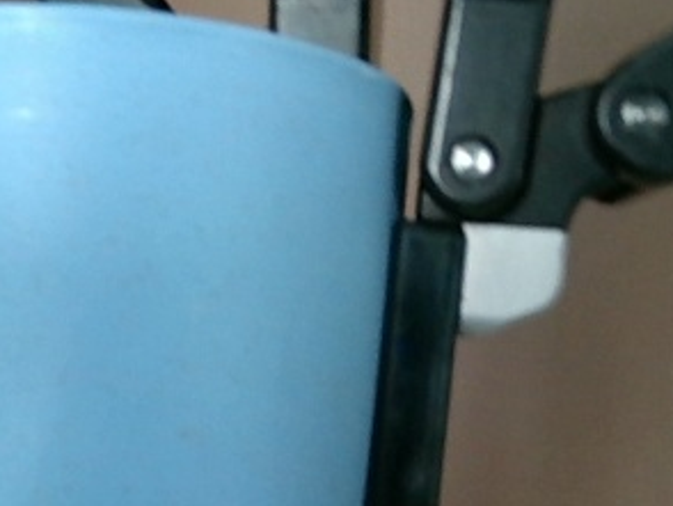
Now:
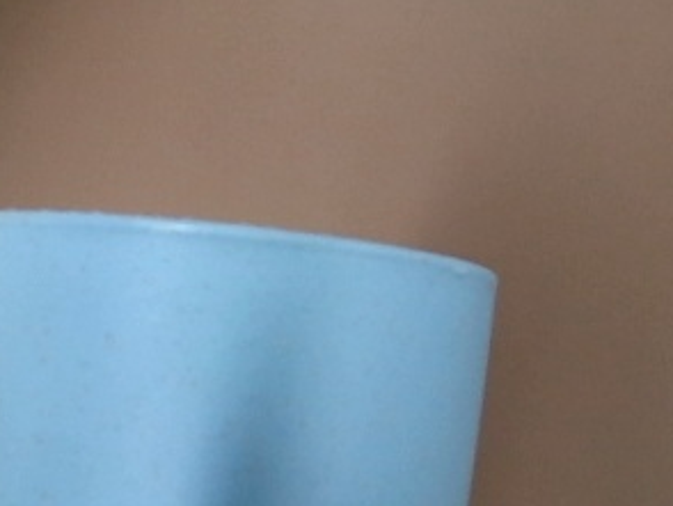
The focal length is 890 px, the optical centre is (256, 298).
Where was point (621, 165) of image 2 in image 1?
[564, 438]
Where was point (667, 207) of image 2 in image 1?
[622, 479]
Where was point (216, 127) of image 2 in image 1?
hidden
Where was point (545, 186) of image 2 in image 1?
[487, 470]
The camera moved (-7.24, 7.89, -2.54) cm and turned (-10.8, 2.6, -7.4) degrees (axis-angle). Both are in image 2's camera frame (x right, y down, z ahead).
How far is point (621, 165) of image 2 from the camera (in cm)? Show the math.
Same point in image 1: (564, 438)
Lens distortion: small
Without the rotation = (564, 438) rotated by (10.8, -2.6, 7.4) degrees = (506, 303)
Disparity in y = 303 - 165 = 138 px
Pixels from centre = 303 - 298 = 5 px
Depth = (focal length · move down - pixels from centre · move ahead) / disparity = (890 · 7.89 - 5 · (-2.54)) / 138 = (7022.1 - (-12.7)) / 138 = 7034.8 / 138 = 51.0 cm
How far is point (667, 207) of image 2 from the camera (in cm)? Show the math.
Same point in image 1: (622, 479)
Lens distortion: small
Without the rotation = (622, 479) rotated by (10.8, -2.6, 7.4) degrees = (553, 349)
Disparity in y = 349 - 207 = 142 px
Pixels from centre = 349 - 298 = 51 px
Depth = (focal length · move down - pixels from centre · move ahead) / disparity = (890 · 7.89 - 51 · (-2.54)) / 142 = (7022.1 - (-129.54)) / 142 = 7151.64 / 142 = 50.4 cm
